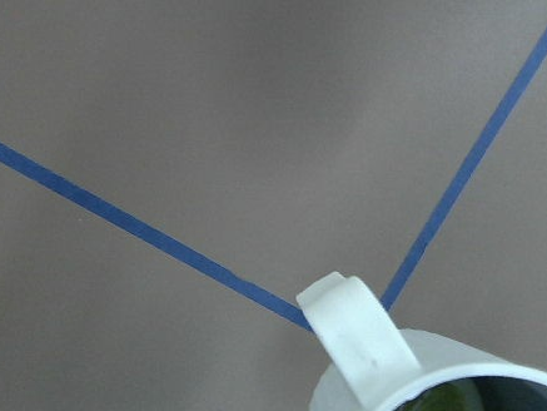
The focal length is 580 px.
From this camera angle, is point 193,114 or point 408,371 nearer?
point 408,371

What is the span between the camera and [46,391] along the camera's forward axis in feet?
1.211

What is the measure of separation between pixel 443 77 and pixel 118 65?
202 millimetres

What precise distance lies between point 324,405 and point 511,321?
26.8 cm

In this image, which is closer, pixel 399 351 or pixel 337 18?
pixel 399 351

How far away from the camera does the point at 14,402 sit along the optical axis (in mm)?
368

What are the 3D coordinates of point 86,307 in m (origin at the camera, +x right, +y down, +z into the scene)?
(-0.115, 0.063, 0.364)

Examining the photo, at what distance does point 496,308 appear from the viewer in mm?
401

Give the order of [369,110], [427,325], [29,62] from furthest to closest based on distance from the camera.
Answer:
[427,325]
[369,110]
[29,62]

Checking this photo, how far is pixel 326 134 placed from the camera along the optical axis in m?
0.366

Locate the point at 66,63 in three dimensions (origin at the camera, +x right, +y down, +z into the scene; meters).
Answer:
(-0.120, -0.083, 0.340)

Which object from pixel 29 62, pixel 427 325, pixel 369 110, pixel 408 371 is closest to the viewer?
pixel 408 371

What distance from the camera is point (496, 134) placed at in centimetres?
38.1

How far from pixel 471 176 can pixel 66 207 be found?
25.8 centimetres

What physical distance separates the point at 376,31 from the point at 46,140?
0.210 meters

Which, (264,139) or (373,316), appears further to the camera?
(264,139)

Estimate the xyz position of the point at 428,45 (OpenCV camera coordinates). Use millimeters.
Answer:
(98, -101, 366)

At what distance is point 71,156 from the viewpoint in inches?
13.73

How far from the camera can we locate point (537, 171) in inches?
15.32

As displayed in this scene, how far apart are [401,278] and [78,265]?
207 millimetres

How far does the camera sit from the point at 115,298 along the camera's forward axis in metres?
0.366

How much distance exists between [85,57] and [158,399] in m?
0.218

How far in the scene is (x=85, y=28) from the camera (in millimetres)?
338
